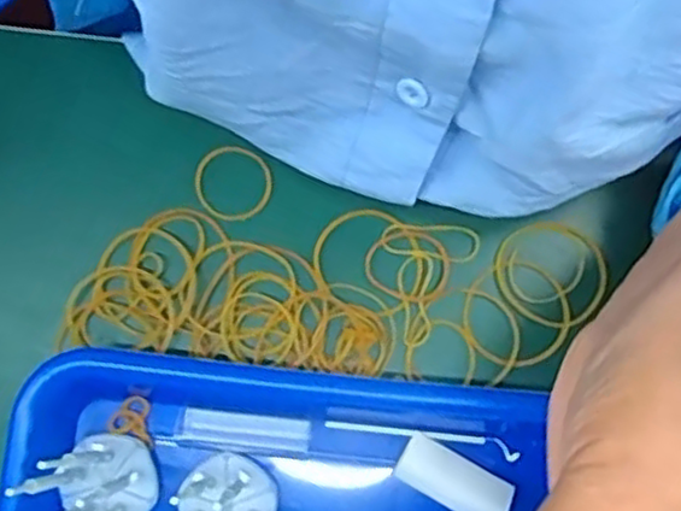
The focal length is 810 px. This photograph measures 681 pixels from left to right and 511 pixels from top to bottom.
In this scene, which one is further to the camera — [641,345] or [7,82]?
[7,82]

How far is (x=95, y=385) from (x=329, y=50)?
168 millimetres

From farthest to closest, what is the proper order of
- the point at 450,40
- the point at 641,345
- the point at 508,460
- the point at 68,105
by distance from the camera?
the point at 68,105
the point at 508,460
the point at 450,40
the point at 641,345

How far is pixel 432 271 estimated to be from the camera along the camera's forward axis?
1.129 ft

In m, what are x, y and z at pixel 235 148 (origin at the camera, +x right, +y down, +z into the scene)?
(-0.046, -0.047, 0.352)

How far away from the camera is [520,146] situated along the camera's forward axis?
270 mm

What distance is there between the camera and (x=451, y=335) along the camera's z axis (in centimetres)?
34.8

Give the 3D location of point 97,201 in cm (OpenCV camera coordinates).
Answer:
(-10.9, -2.4, 35.8)

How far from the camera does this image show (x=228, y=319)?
339mm

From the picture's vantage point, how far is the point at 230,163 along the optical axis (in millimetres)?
352

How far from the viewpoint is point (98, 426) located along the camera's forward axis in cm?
34.3

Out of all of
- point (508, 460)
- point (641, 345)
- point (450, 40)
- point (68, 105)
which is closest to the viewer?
point (641, 345)

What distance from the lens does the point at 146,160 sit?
35.6 cm

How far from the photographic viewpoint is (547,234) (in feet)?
1.133

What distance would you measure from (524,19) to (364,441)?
0.183 metres

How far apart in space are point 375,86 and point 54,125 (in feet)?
0.531

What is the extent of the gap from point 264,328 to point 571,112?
6.23 inches

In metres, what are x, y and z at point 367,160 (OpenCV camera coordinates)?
(0.011, -0.038, 0.323)

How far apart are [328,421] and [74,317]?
0.385ft

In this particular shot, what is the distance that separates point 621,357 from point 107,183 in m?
0.234

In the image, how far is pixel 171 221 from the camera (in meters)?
0.351

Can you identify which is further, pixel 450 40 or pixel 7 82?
pixel 7 82
